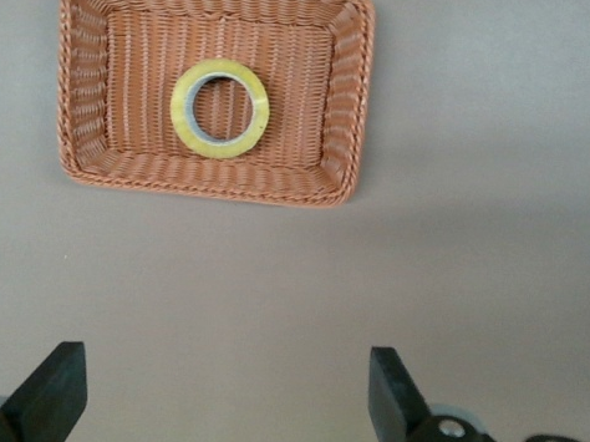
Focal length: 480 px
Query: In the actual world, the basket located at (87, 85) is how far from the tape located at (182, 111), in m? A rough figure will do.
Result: Approx. 0.12 m
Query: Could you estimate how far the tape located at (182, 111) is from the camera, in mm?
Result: Approx. 566 mm
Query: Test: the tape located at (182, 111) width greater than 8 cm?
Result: Yes
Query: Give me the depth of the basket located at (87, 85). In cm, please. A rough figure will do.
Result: Approx. 57 cm
